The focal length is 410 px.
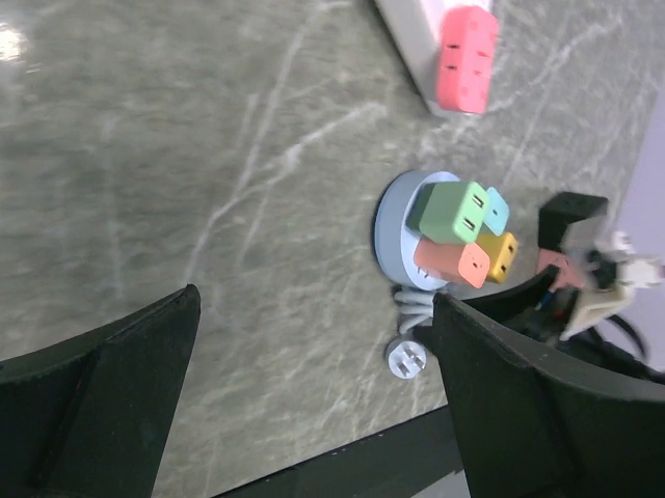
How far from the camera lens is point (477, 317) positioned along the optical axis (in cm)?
11.5

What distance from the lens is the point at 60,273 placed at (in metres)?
0.206

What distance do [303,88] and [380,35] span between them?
0.077m

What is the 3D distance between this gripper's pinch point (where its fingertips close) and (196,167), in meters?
0.130

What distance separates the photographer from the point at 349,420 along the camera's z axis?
389 mm

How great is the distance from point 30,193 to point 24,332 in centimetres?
7.1

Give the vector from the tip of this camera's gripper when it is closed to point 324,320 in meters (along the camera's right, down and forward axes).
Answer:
(0.001, 0.038, 0.182)

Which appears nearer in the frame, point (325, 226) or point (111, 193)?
point (111, 193)

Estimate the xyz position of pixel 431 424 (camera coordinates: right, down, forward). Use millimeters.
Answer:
(121, 209, 487)

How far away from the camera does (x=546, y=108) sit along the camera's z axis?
0.462 metres

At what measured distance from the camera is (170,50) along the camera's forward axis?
0.210m

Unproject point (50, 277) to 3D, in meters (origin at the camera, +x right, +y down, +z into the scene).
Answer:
(-0.142, 0.013, 0.203)

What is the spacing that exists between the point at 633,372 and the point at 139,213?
1.109ft

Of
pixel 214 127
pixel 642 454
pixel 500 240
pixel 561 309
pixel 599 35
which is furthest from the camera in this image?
pixel 599 35

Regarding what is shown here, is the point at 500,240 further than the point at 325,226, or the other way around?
the point at 500,240

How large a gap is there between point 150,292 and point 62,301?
44mm

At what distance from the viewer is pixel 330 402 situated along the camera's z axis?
1.196ft

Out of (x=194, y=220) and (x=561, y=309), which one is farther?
(x=561, y=309)

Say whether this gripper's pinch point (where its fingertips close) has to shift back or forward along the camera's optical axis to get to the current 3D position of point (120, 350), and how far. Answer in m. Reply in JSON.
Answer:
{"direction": "back", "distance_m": 0.055}

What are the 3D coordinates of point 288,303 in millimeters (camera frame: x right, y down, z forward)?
(-32, 39, 304)

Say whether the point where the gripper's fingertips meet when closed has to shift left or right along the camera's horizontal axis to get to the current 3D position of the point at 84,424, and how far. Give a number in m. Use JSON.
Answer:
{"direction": "left", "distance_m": 0.044}

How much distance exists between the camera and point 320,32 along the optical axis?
0.260 meters

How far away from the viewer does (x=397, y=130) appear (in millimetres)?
325

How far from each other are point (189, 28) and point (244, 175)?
85 mm

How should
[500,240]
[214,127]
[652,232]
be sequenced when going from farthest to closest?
[652,232]
[500,240]
[214,127]

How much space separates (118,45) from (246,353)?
8.02 inches

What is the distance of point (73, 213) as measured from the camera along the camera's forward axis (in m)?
0.202
